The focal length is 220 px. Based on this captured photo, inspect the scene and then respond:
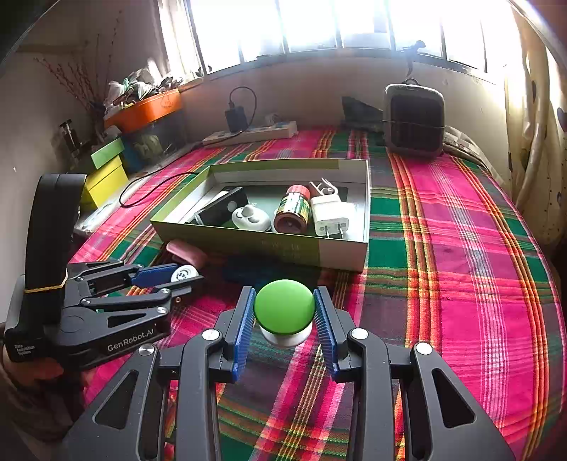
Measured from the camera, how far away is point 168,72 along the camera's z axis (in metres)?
0.52

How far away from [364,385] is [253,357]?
0.341ft

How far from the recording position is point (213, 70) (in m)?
0.53

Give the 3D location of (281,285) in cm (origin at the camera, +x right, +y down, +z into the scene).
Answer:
(0.0, 2.6, 11.9)

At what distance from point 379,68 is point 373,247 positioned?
48.1 cm

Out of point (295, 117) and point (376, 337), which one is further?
point (295, 117)

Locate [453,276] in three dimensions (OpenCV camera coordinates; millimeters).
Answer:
(152, 34, 147)

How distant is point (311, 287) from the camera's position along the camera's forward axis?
6.83 inches

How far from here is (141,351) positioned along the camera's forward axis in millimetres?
62

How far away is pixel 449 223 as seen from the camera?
0.19 m

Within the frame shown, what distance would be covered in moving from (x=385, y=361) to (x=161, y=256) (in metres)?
0.25

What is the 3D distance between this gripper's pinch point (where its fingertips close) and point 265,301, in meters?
0.02

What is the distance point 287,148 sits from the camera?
417 millimetres

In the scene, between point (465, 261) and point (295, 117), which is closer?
point (465, 261)

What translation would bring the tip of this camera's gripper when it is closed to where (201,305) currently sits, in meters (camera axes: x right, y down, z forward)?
(-0.073, 0.023, 0.048)

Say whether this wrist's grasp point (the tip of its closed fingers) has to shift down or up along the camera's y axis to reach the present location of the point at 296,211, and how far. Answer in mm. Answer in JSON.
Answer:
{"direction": "up", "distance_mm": 61}

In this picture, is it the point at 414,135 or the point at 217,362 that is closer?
the point at 217,362

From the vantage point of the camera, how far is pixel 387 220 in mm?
216

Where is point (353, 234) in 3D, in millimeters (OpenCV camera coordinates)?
(71, -4, 207)

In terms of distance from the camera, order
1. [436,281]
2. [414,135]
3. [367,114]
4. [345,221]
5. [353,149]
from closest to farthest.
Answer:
[436,281] → [345,221] → [414,135] → [353,149] → [367,114]

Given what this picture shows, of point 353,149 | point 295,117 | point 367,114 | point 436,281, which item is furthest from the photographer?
point 295,117

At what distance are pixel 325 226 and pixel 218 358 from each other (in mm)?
158

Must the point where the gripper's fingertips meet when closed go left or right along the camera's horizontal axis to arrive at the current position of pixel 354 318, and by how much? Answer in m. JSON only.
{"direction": "right", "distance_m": 0.052}

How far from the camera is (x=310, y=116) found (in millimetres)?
522

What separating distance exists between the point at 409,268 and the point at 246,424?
175 millimetres

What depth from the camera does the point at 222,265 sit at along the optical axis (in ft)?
0.68

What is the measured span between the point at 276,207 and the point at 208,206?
0.08 meters
